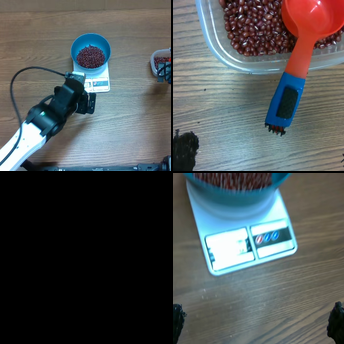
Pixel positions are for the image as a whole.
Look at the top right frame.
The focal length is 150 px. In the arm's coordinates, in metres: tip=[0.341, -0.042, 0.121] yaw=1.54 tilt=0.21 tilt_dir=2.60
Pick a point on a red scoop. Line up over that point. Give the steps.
Red scoop: pixel (314, 19)
Spot straight below the gripper: (269, 115)
Offset right in the picture ≈ 0.044 m
Offset up in the picture ≈ 0.081 m
Picture right, in the arm's axes = (cos(yaw), sin(yaw)) = (cos(1.54), sin(1.54)) = (0.031, 1.000)
Picture up, in the arm's axes = (-sin(yaw), cos(yaw)) = (-1.000, 0.031)
Move = offset right × picture right + offset up × picture up = 0.044 × (0.031, 1.000) + 0.081 × (-1.000, 0.031) = (-0.080, 0.047) m
New position = tip + move = (0.341, -0.042) + (-0.080, 0.047) = (0.261, 0.005) m
Distance to move = √((-0.080)² + 0.047²) = 0.093 m
Lined up before the move (within 0.02 m)? 0.093 ≥ 0.02, so no
